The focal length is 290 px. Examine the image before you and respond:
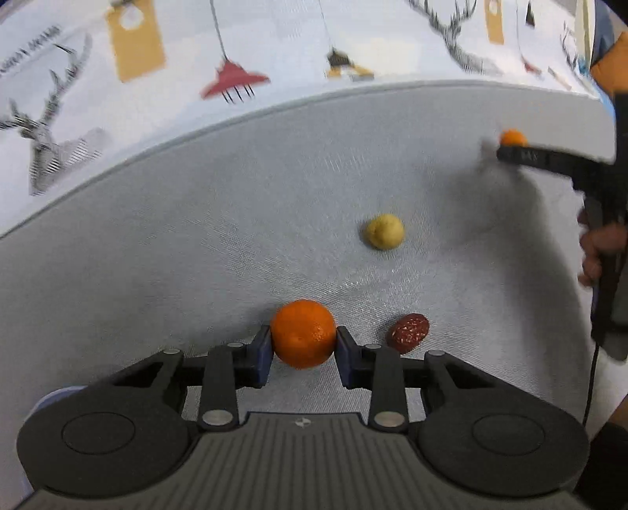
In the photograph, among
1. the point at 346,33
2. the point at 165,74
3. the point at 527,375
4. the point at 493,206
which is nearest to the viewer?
the point at 527,375

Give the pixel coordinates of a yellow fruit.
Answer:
(384, 232)

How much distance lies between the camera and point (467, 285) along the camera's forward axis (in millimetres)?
195

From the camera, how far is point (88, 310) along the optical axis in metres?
0.17

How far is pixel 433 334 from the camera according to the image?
0.18 m

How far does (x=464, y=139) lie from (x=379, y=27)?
8.38 inches

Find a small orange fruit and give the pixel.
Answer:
(513,138)

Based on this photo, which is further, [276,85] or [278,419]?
[276,85]

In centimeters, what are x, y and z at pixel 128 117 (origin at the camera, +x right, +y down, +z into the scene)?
(-19.7, -16.0, 25.1)

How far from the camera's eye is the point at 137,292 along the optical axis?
0.18 metres

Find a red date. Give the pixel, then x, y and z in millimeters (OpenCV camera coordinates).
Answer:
(408, 332), at (64, 45, 170)

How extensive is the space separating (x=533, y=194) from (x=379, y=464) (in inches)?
12.41

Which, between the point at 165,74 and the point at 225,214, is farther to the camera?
the point at 165,74

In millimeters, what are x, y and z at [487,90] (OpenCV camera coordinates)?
(267, -251, 311)

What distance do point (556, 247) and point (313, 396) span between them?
26.5cm

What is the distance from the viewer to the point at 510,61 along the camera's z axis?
36.6cm

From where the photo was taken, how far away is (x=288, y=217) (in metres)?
0.21

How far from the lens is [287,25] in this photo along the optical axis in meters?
0.27

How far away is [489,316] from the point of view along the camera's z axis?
0.18m

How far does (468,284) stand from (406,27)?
38.3 centimetres
